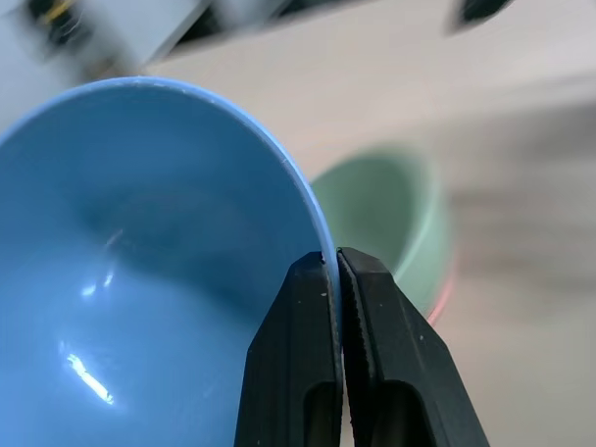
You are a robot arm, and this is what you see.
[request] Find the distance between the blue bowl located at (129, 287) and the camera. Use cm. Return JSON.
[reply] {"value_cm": 14.5}
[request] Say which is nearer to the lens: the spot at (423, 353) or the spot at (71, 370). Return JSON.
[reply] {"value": "spot at (423, 353)"}
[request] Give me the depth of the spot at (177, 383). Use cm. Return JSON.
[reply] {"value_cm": 13.2}
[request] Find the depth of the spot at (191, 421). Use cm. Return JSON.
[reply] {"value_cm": 12.6}
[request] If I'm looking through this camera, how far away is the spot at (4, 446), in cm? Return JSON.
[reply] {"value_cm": 12.1}
